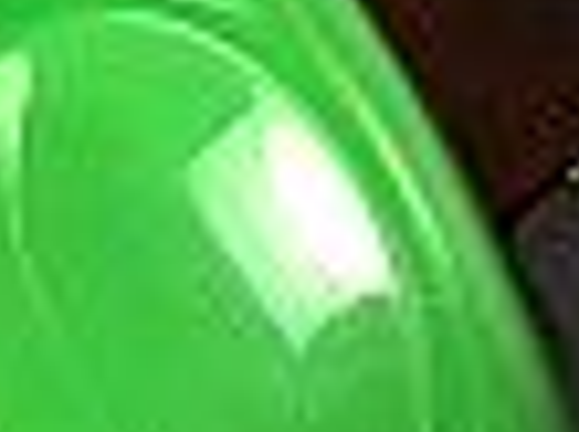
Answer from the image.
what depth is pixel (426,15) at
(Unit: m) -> ~0.984 metres
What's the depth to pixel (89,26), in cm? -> ~17.6 centimetres
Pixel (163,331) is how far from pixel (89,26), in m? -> ~0.058 metres
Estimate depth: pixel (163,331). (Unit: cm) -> ~17.8 centimetres
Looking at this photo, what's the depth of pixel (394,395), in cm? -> ~16.1 centimetres
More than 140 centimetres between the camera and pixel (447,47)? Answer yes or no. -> no
